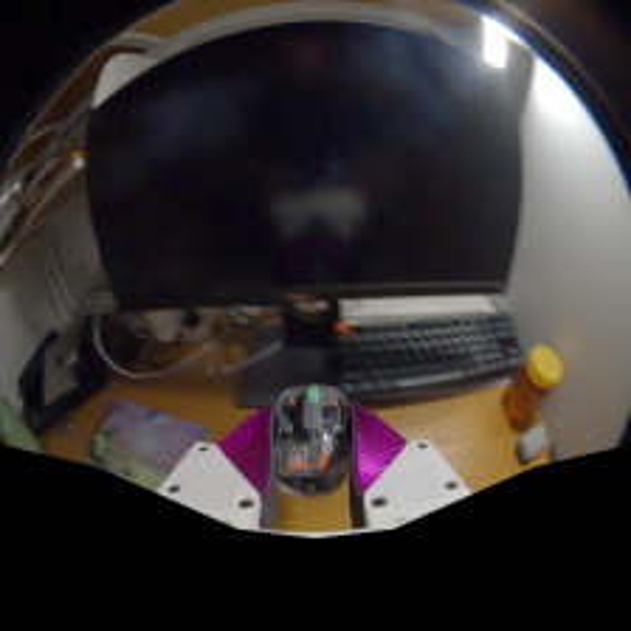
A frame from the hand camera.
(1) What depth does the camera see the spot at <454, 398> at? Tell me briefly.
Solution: The spot at <454, 398> sits 34.6 centimeters from the camera.
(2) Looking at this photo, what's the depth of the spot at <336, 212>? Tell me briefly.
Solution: In this image, the depth of the spot at <336, 212> is roughly 22.5 centimeters.
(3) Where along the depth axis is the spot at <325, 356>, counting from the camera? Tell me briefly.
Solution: The z-distance from the camera to the spot at <325, 356> is 42.7 centimeters.
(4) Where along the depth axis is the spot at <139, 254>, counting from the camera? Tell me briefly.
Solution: The spot at <139, 254> is at a depth of 23.6 centimeters.
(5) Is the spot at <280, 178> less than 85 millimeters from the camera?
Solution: No
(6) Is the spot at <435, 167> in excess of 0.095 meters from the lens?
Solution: Yes
